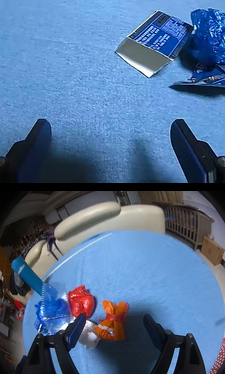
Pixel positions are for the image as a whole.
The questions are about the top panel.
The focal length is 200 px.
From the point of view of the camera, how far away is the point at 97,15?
28.9 cm

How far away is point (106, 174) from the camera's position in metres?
0.147

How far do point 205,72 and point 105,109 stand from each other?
0.125 meters

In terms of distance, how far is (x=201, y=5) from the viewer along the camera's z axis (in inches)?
15.45

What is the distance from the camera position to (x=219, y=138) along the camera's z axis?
183 mm

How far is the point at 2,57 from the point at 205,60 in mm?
236

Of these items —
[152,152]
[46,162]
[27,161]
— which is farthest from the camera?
[152,152]

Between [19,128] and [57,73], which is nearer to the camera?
[19,128]

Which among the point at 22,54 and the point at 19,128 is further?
the point at 22,54

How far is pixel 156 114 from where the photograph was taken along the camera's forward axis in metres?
0.192

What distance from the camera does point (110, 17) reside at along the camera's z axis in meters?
0.290

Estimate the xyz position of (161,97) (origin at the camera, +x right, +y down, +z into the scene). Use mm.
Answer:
(52, 7, 206)

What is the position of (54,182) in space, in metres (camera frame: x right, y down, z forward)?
(-0.043, 0.070, 0.135)

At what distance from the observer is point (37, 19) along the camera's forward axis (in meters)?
0.259

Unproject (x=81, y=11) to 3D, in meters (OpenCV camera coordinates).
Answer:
(-0.049, -0.125, 0.289)

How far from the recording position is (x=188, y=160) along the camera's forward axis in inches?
3.43

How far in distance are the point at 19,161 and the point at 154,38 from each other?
18.3 centimetres

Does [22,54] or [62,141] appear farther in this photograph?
[22,54]

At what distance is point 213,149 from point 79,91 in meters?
0.146

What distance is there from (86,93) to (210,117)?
0.136 metres

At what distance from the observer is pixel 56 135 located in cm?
16.1

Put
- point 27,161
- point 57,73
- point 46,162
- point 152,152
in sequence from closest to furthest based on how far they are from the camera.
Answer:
point 27,161 → point 46,162 → point 152,152 → point 57,73

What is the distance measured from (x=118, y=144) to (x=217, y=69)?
0.137m
